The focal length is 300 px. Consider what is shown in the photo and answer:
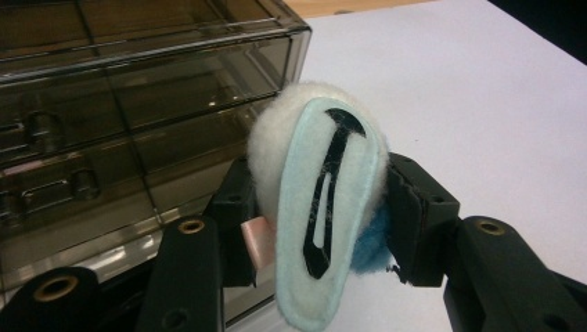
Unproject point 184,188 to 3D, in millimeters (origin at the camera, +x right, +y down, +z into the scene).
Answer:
(-67, 14, 186)

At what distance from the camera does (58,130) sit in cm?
9.9

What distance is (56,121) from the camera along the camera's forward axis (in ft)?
0.326

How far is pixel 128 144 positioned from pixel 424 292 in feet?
0.591

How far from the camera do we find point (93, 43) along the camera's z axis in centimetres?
10.0

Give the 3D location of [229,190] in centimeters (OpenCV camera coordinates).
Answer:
(-1.7, 0.6, 8.1)

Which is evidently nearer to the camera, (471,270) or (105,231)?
(471,270)

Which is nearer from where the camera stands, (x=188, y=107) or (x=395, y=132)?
(x=188, y=107)

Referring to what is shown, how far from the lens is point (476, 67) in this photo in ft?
1.146

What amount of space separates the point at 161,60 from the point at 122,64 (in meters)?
0.013

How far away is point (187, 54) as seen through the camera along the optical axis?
11.0 cm

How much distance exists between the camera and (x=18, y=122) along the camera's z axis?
0.312 ft

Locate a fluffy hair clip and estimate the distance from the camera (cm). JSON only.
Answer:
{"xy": [326, 208], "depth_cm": 7.3}

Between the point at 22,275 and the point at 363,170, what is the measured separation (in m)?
0.175

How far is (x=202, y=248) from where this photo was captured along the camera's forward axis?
0.207ft

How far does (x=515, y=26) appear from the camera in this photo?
1.432 feet

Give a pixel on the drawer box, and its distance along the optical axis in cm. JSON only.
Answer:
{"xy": [140, 83], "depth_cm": 10.8}

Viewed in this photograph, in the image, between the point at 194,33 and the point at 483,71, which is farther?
the point at 483,71
